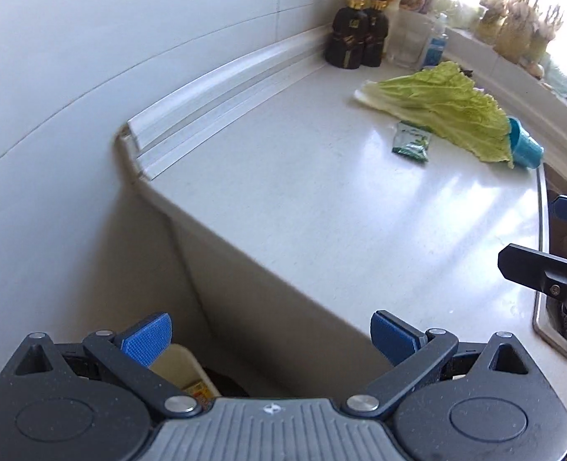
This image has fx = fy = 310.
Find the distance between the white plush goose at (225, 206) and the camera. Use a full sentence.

I can't find the white plush goose in this picture.

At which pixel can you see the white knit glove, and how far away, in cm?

I can't answer that: there isn't a white knit glove in the photo.

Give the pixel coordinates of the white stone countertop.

(315, 192)

